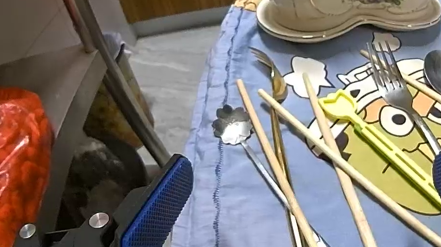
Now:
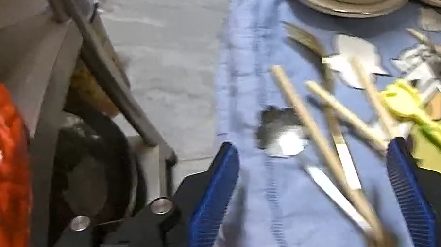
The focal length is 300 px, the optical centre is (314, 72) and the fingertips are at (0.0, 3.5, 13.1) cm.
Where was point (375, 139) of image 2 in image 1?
[309, 135]
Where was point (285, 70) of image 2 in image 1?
[246, 83]
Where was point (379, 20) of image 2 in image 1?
[332, 43]
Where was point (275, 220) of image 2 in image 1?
[216, 188]
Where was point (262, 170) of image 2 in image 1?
[215, 151]
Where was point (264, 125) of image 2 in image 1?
[220, 119]
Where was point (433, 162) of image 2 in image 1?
[362, 157]
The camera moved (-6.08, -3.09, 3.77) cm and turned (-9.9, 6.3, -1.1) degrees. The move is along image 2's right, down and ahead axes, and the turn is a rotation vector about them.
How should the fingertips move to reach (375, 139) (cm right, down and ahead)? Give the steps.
In image 1: (309, 135)
Lens distortion: small
Corrected for the turn = (309, 135) rotated by (9.9, -6.3, 1.1) degrees = (275, 82)
Shift in x = 275 - 375 = -100 px
Pixels from centre = 275 - 314 = -39 px
Depth = (focal length · move right - pixels from centre · move ahead) / shift = (300 · (-6.08) - (-39) · 3.77) / (-100) = (-1824 - (-147.03)) / (-100) = -1676.97 / (-100) = 16.8 cm
Right of the camera = (x - centre x) · depth / focal length = (375 - 314) · 16.8 / 300 = 3.4 cm
Down from the camera = (y - centre y) · depth / focal length = (139 - 72) · 16.8 / 300 = 3.8 cm
Offset = (right, down, depth) - fingertips = (3.4, 3.8, 16.8) - (0.0, 3.5, 13.1) = (3.4, 0.3, 3.7) cm
Between the fingers? no
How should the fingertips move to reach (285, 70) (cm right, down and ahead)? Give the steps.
In image 1: (246, 83)
Lens distortion: small
Corrected for the turn = (246, 83) rotated by (9.9, -6.3, 1.1) degrees = (210, 29)
Shift in x = 210 - 285 = -75 px
Pixels from centre = 210 - 314 = -104 px
Depth = (focal length · move right - pixels from centre · move ahead) / shift = (300 · (-6.08) - (-104) · 3.77) / (-75) = (-1824 - (-392.08)) / (-75) = -1431.92 / (-75) = 19.1 cm
Right of the camera = (x - centre x) · depth / focal length = (285 - 314) · 19.1 / 300 = -1.8 cm
Down from the camera = (y - centre y) · depth / focal length = (70 - 72) · 19.1 / 300 = -0.1 cm
Offset = (right, down, depth) - fingertips = (-1.8, -0.1, 19.1) - (0.0, 3.5, 13.1) = (-1.8, -3.6, 6.0) cm
Between the fingers? no
